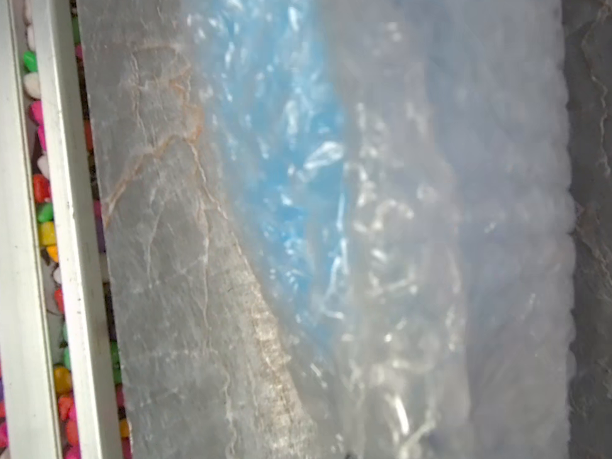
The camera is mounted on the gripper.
distance from camera to point x=225, y=290 - 6.8 inches
point x=141, y=219 depth estimate - 7.2 inches
estimated depth of point x=164, y=171 - 7.1 inches
